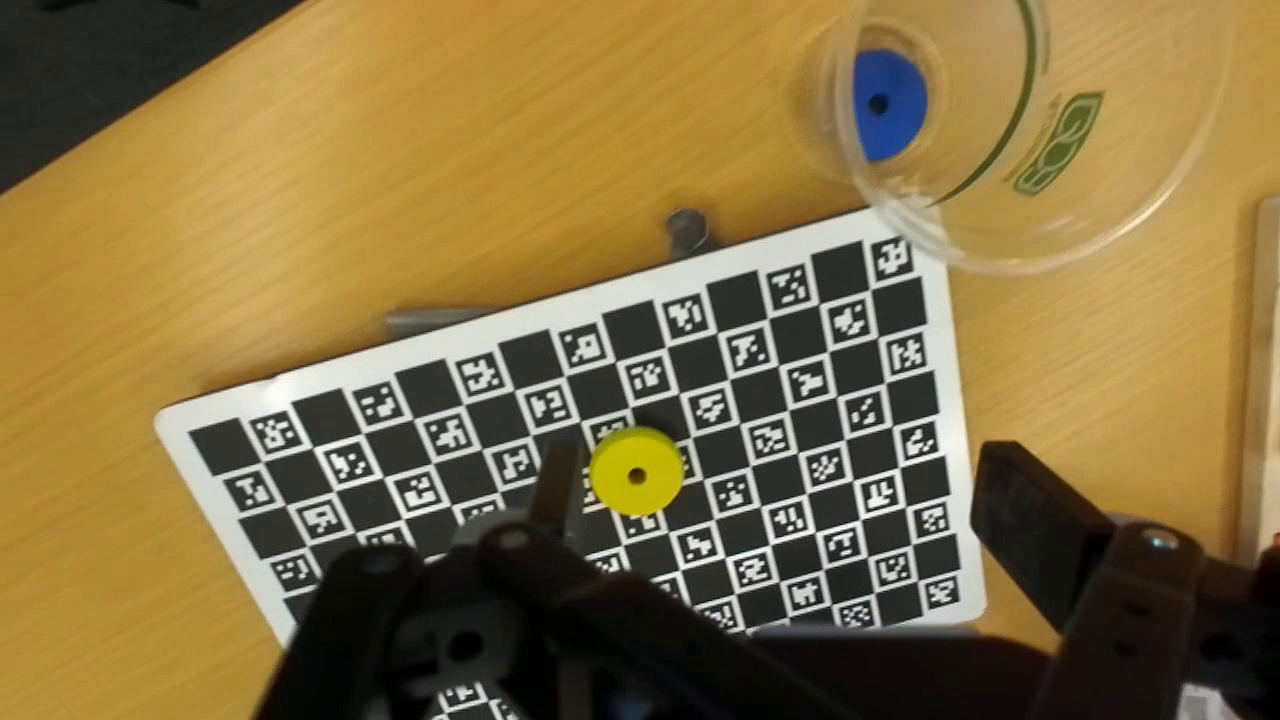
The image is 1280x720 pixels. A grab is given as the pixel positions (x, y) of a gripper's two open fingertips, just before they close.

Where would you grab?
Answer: [[571, 482], [707, 453]]

